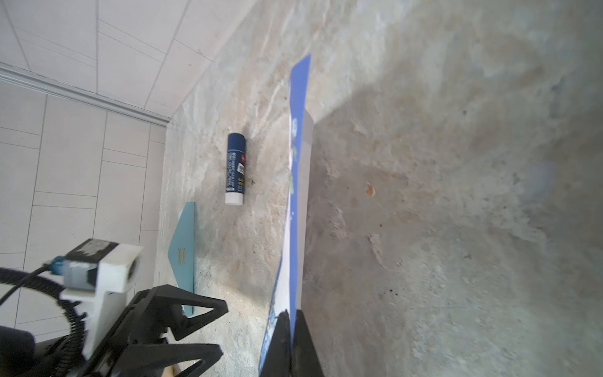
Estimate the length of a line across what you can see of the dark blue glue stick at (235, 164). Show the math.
Actual span ≈ 9.8 cm
Edge pixels: (234, 204), (237, 133)
Span in pixels = sqrt((237 - 234)^2 + (204 - 133)^2) = 71 px
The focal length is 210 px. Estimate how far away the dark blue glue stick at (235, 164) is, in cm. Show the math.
Depth = focal length * actual span / span in pixels = 210 * 9.8 / 71 = 29.0 cm
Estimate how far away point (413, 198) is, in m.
0.145
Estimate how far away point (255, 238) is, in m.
0.283
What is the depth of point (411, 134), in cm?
14.9
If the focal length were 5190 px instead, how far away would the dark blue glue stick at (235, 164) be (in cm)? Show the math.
Depth = focal length * actual span / span in pixels = 5190 * 9.8 / 71 = 716.4 cm
